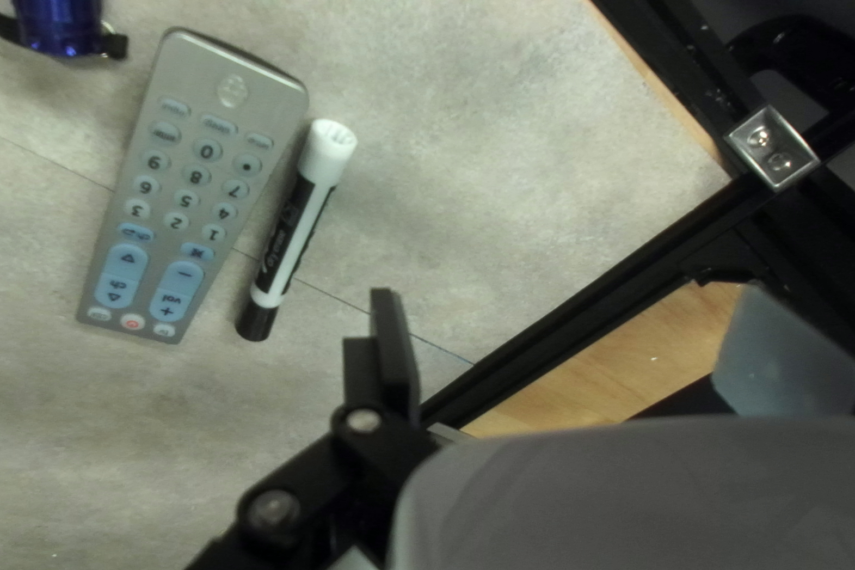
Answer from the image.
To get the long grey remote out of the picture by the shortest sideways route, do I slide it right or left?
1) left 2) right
1
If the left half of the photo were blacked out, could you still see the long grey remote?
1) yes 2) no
2
